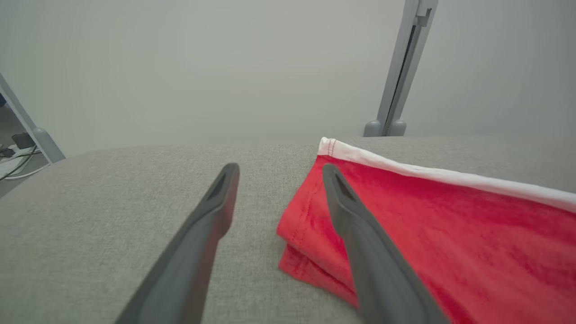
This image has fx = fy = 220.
Q: Compared with the point at <508, 151>, is the garment seen at <450, 243> farther from the camera? True or false?
A: False
Q: Give me the range from the camera to the point at <87, 40>.
A: ~47.0cm
Q: By how much does the camera's distance to the point at <142, 195> exceed its distance to the point at <175, 253>?
A: ~15.8cm
Q: Is the point at <511, 219> more remote from the camera than the point at <493, 154>? True or false?
A: False
